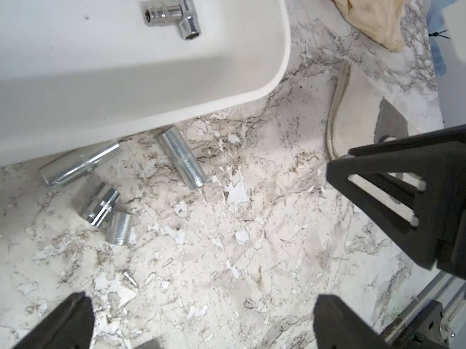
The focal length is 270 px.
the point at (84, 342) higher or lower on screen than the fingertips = lower
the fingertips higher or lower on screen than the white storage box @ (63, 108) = lower
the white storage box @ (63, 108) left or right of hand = left
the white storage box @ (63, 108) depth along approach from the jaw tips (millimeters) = 107
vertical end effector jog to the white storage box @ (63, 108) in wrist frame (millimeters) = 33 up
